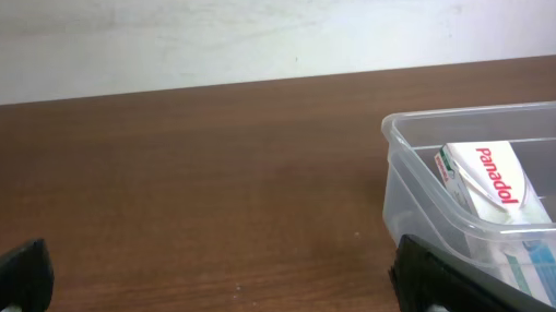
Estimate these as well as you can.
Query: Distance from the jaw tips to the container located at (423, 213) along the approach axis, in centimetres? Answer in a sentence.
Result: The remaining forward travel before the fingers are even with the container located at (423, 213) is 12 centimetres.
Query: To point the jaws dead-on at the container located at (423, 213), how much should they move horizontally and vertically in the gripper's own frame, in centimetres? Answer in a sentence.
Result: Aligning the claw with the container located at (423, 213) in gripper coordinates takes 13 centimetres right and 8 centimetres down.
